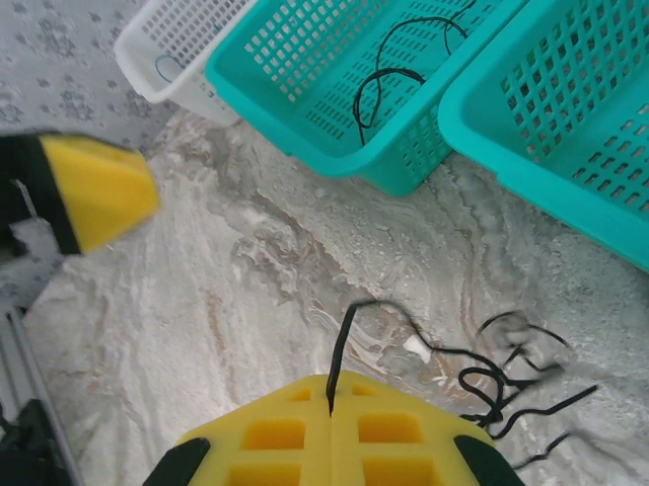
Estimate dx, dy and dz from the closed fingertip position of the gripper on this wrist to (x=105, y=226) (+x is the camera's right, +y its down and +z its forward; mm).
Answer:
(-107, -44, 96)

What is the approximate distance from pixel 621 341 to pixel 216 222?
0.38 meters

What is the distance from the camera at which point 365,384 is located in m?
0.08

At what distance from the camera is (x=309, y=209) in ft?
1.27

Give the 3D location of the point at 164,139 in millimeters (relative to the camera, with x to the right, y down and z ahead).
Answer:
(-243, -157, 595)

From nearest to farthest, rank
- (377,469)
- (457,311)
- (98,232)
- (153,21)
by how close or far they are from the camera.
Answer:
(377,469)
(98,232)
(457,311)
(153,21)

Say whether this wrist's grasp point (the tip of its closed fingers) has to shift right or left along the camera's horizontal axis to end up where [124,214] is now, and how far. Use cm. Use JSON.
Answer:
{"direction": "left", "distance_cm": 9.5}

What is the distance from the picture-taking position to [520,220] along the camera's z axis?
28.1cm

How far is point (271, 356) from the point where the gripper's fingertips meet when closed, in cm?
25.6

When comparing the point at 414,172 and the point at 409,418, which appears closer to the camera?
the point at 409,418

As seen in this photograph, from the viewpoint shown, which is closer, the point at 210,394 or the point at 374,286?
the point at 374,286

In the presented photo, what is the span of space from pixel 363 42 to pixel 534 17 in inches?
10.32

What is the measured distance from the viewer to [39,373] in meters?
0.50

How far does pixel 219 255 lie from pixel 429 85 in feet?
0.91

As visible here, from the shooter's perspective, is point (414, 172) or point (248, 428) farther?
point (414, 172)

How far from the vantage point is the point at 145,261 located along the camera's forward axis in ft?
1.59

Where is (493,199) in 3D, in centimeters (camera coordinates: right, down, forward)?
(12.6, -3.3, 29.7)

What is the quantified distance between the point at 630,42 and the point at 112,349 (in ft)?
1.78

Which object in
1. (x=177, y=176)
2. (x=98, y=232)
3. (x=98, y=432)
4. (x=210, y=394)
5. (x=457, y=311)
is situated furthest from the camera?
(x=177, y=176)

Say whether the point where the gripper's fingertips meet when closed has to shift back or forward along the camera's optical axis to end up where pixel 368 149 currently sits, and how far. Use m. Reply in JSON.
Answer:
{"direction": "forward", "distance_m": 0.144}

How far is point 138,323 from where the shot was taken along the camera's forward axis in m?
0.44

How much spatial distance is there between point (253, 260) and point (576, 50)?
306 mm

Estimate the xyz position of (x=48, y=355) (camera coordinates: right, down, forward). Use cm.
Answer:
(-35.7, 14.5, 50.4)

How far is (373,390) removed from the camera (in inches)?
3.19

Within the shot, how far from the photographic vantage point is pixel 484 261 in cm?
28.1

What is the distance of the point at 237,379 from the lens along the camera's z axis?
34.4 centimetres

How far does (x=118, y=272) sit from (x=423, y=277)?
396mm
